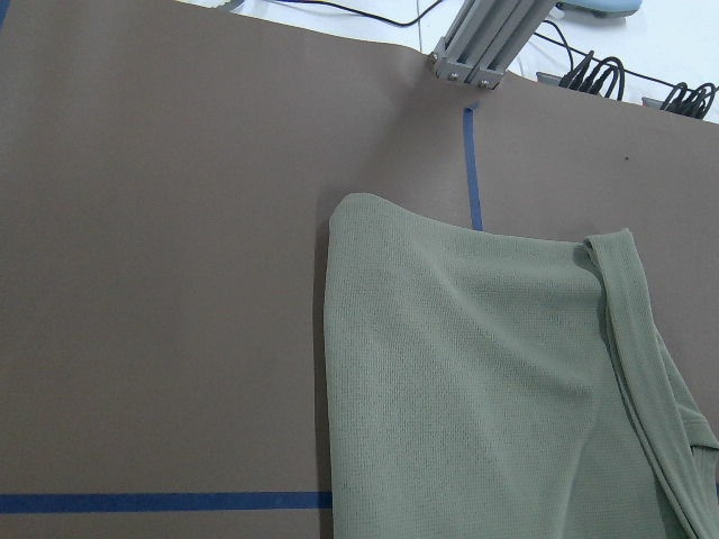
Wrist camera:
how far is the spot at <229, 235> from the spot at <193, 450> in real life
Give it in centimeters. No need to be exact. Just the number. 15
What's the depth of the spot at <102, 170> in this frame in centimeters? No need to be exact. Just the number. 38
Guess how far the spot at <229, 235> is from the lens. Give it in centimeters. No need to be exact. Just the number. 39
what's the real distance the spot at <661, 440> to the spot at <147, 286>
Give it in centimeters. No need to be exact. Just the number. 42
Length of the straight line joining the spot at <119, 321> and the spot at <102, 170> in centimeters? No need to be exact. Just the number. 12
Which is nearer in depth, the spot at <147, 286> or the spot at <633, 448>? spot at <147, 286>
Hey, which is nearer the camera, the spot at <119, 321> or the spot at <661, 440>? spot at <119, 321>
